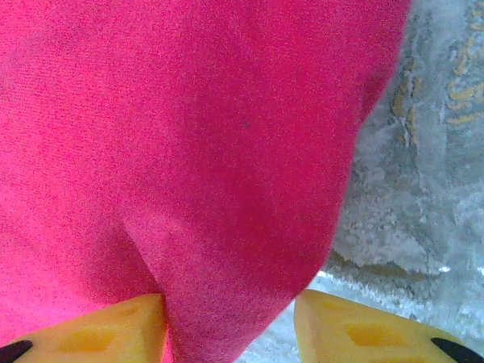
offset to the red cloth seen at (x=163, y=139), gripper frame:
Left by 1.9 centimeters, then up by 4.6 centimeters, then forward by 1.7 centimeters
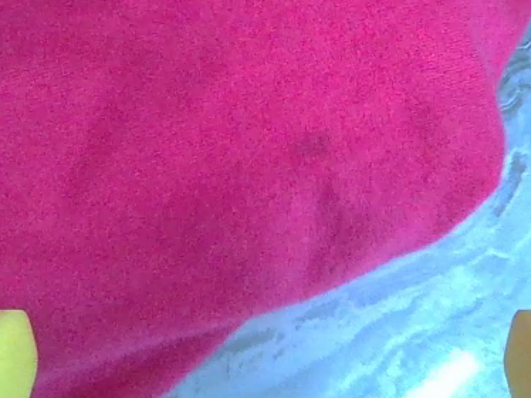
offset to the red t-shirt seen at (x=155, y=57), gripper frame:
Left by 2.5 centimeters, then up by 3.4 centimeters, then forward by 4.9 centimeters
